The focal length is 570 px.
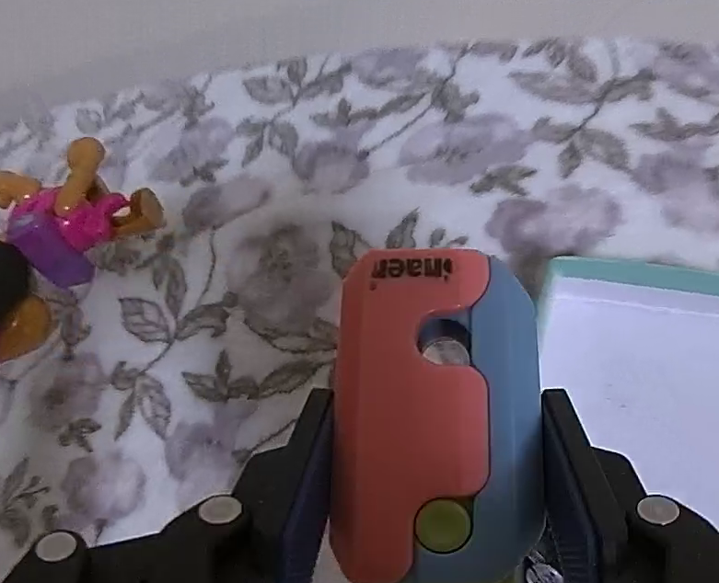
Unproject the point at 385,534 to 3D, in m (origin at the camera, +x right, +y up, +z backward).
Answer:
(0.004, -0.044, -0.096)

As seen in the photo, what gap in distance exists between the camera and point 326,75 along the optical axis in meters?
0.408

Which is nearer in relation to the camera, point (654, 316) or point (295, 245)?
point (654, 316)

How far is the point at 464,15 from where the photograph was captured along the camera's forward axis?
14.78 inches

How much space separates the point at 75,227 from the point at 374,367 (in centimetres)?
9.5

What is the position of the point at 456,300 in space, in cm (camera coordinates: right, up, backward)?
(1.9, -0.2, -11.3)

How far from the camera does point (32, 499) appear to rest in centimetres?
30.0

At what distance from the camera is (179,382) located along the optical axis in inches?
12.20

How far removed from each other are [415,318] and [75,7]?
53.0cm

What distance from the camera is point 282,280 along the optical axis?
0.323 metres

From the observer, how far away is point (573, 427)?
0.096 meters

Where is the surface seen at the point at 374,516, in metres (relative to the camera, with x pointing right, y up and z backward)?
(0.002, -0.041, -0.098)

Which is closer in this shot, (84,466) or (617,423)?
(617,423)

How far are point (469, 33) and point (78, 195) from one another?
1.084 feet

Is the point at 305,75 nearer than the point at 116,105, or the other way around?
the point at 305,75

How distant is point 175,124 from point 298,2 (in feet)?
0.462

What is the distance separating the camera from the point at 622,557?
6.7cm

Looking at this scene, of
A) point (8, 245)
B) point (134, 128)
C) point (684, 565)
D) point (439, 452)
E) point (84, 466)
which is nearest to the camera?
point (684, 565)

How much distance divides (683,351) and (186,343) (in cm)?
26.6

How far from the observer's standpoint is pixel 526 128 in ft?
1.065

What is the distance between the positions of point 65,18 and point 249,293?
38.6 cm

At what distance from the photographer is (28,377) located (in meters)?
0.352

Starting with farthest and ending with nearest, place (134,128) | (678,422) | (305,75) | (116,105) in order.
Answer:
(116,105) → (134,128) → (305,75) → (678,422)
